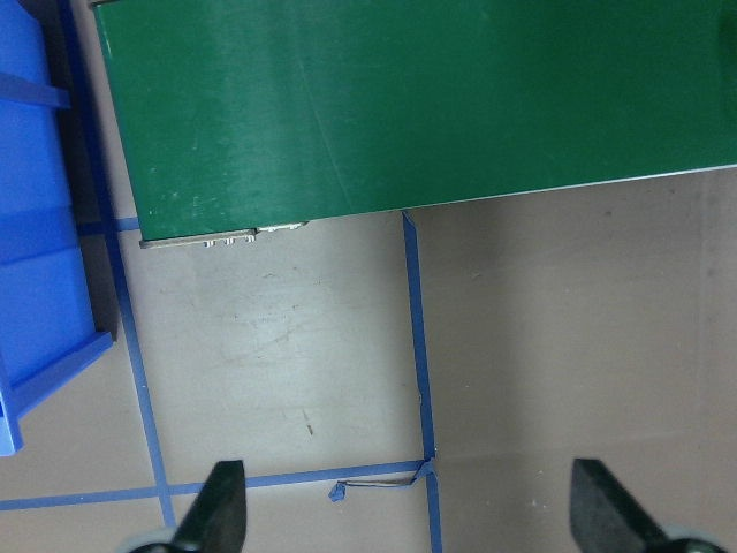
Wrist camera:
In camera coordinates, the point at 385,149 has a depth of 13.8 in.
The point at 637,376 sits 18.1 in from the camera.
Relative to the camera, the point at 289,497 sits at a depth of 18.9 in.
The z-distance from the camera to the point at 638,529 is 4.3 in.
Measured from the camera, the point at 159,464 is 18.6 in away.
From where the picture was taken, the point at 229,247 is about 17.1 in away.
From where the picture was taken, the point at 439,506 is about 19.1 in away.
